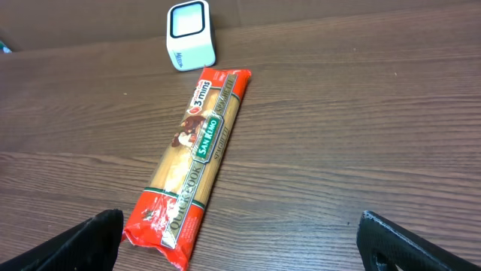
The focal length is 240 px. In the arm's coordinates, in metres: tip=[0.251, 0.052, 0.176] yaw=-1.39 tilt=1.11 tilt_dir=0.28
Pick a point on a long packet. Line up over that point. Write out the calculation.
Long packet: at (162, 225)
Where the gripper would land: below the image
Offset right in the image: about -0.114 m
Offset up in the image: about 0.055 m
Image right, in the arm's axes = (cos(yaw), sin(yaw)) = (cos(-1.39), sin(-1.39)) = (0.180, -0.984)
Image up, in the arm's axes = (-sin(yaw), cos(yaw)) = (0.984, 0.180)
Move = offset right * image right + offset up * image up = -0.114 * (0.180, -0.984) + 0.055 * (0.984, 0.180) = (0.034, 0.122) m
Goal = tip + move = (0.251, 0.052) + (0.034, 0.122) = (0.285, 0.174) m
Distance to move = sqrt(0.034^2 + 0.122^2) = 0.127 m
Lined up already (within 0.02 m)? 0.127 >= 0.02, so no
